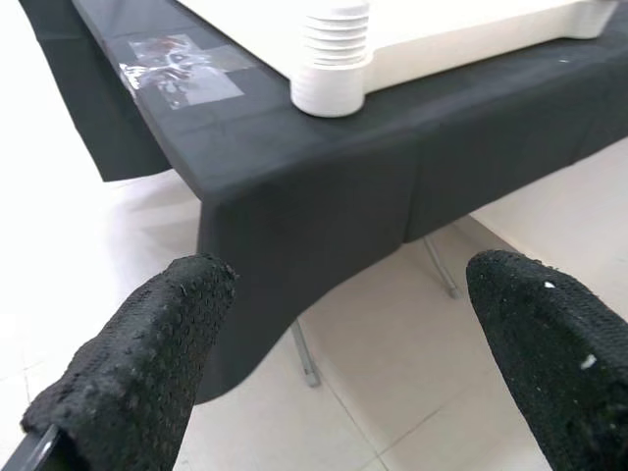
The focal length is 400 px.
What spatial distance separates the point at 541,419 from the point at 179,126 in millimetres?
285

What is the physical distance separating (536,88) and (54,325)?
3.563 ft

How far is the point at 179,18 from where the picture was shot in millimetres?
435

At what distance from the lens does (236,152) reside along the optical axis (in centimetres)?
27.3

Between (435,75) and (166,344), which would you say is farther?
(435,75)

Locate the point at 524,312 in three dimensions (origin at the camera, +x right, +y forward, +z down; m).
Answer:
(0.040, 0.078, 0.015)

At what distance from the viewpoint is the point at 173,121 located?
0.295 m

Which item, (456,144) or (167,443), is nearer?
(167,443)

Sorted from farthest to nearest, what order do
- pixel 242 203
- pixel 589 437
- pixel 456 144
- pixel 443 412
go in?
pixel 443 412 → pixel 456 144 → pixel 242 203 → pixel 589 437

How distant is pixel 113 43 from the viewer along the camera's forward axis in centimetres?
38.6

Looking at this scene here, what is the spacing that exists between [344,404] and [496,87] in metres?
0.727

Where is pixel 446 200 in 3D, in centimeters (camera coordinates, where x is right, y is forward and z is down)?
(13.0, 40.3, -3.6)

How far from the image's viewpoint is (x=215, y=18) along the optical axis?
41.8 cm

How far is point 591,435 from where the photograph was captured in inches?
2.40

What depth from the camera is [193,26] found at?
423 millimetres

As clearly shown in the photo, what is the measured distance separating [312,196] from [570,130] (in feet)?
1.167

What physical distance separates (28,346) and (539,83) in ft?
3.637

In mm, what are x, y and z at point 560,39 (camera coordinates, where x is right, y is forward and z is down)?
(289, 473, -235)

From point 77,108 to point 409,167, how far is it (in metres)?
0.872

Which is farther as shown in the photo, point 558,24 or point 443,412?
point 443,412

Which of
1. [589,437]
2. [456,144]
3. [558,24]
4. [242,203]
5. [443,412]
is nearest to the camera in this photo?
[589,437]

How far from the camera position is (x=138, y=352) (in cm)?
6.2

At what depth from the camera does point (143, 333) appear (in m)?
0.065
